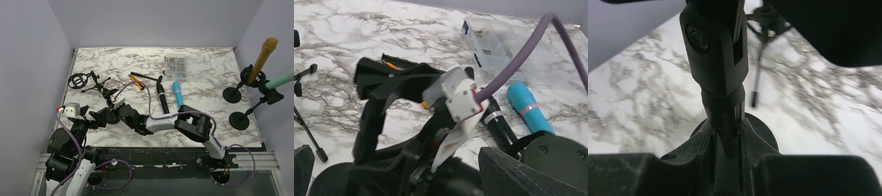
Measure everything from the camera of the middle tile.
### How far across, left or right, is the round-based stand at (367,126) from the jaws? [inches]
left 1.3

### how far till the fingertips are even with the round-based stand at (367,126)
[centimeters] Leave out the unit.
8.2

